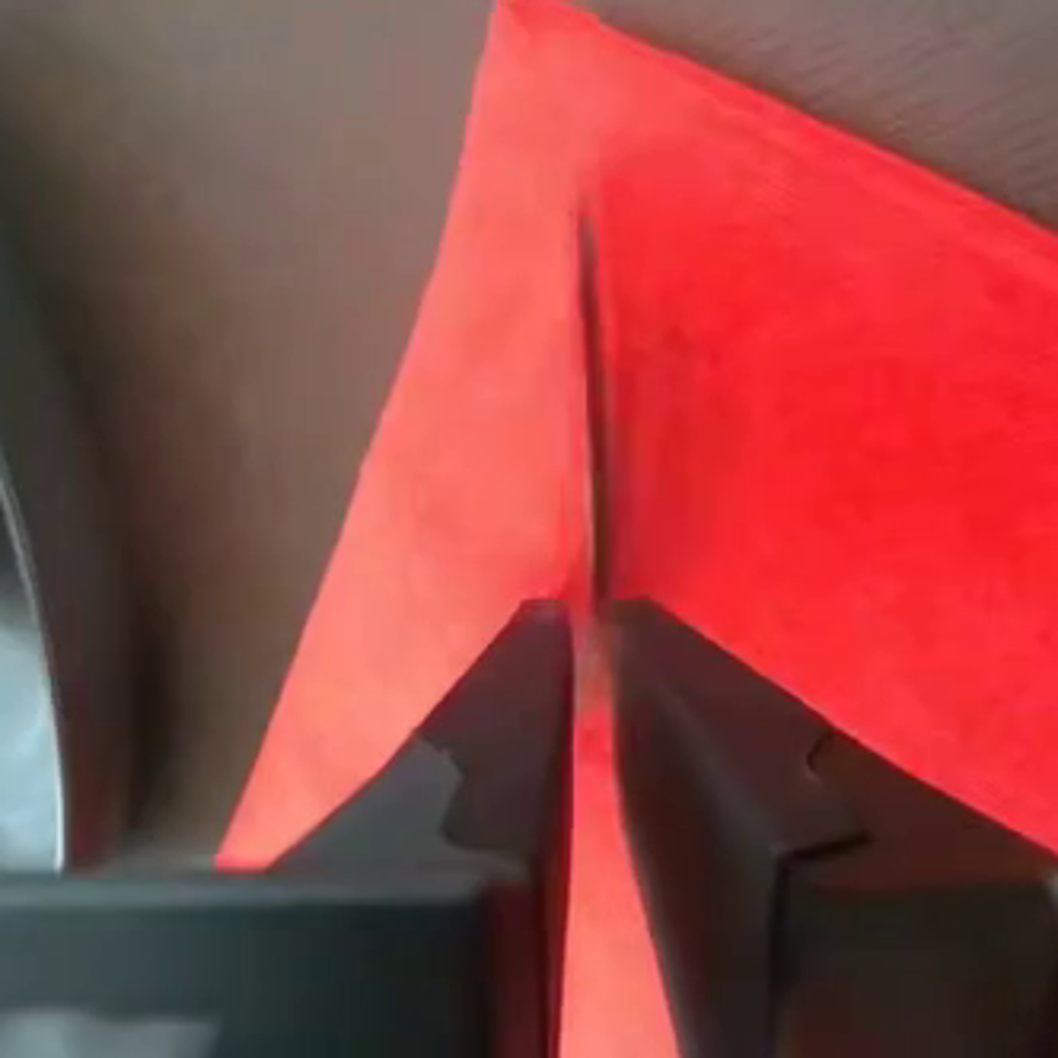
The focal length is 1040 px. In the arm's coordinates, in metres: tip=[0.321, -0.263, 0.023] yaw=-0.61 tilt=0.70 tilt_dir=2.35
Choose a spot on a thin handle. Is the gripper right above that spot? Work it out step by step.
Thin handle: at (587, 419)
Where the gripper would land: (692, 607)
Gap right in the image ≈ -0.012 m
Gap up in the image ≈ 0.022 m
Image right, in the arm's axes = (cos(yaw), sin(yaw)) = (cos(-0.61), sin(-0.61)) = (0.820, -0.573)
Image up, in the arm's axes = (-sin(yaw), cos(yaw)) = (0.573, 0.820)
Move = gap right * image right + gap up * image up = -0.012 * (0.820, -0.573) + 0.022 * (0.573, 0.820) = (0.003, 0.025) m
Goal = tip + move = (0.321, -0.263) + (0.003, 0.025) = (0.324, -0.238) m
Length of the move = sqrt(0.003^2 + 0.025^2) = 0.025 m
Lined up (within 0.02 m)? 0.025 >= 0.02, so no
